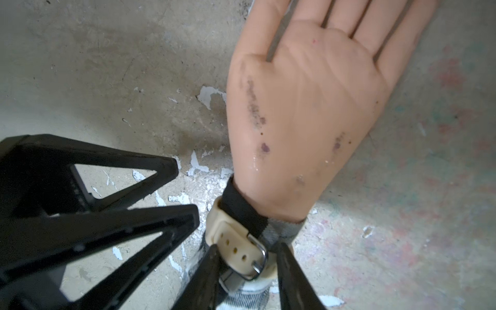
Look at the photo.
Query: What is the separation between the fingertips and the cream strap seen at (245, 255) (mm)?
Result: 3 mm.
